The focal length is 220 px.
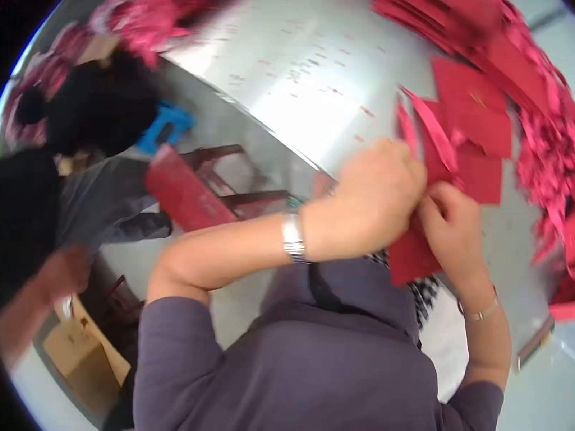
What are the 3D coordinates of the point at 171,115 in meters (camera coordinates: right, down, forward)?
(-0.599, -0.510, 0.922)

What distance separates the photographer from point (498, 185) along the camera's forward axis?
20.1 cm

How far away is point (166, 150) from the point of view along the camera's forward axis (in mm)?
567

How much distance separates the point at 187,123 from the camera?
3.139 feet

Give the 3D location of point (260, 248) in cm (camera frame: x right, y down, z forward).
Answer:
(-2.5, 3.0, 19.9)

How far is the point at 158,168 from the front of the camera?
22.67 inches

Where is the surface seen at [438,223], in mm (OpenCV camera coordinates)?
(148, 6, 181)

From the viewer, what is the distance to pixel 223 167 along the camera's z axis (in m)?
0.975

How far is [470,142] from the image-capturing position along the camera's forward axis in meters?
0.200

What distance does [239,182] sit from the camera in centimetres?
96.0

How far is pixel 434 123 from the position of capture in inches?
7.94

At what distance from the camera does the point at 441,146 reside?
0.662 ft
